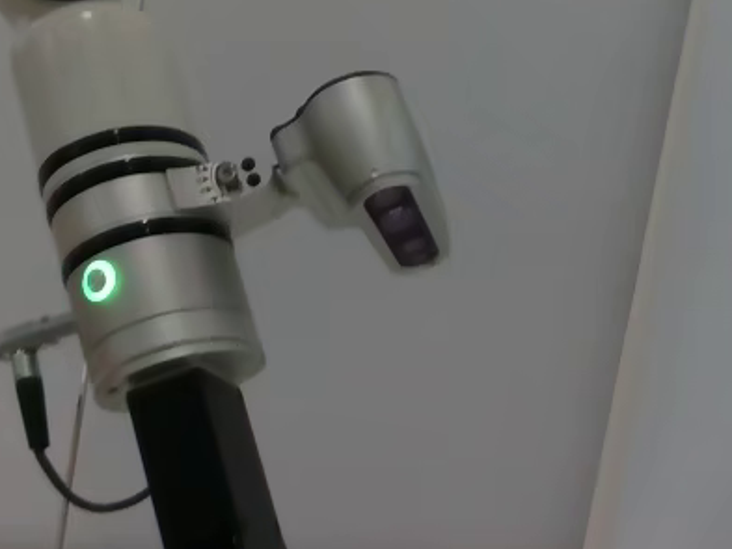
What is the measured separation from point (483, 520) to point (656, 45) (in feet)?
1.229

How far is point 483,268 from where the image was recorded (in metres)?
0.809

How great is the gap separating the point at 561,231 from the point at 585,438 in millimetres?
162

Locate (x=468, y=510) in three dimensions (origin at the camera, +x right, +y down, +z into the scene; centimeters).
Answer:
(7.6, 17.7, 83.3)

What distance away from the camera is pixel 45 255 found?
72.3 centimetres

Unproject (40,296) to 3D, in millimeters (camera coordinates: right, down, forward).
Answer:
(-202, 14, 726)

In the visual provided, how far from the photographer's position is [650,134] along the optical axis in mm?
830

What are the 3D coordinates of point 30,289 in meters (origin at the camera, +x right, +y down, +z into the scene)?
(-0.207, 0.010, 0.724)

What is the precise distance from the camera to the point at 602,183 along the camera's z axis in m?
0.825

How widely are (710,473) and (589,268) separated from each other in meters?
0.180

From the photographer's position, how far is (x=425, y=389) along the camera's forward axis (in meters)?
0.810

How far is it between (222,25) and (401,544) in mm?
385

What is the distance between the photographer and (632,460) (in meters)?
0.827

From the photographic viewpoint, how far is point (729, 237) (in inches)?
29.36

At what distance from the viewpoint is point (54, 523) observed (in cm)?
75.0

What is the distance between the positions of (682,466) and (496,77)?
30.1 cm

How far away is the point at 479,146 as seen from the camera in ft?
2.603

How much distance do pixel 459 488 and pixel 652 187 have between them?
0.884 ft
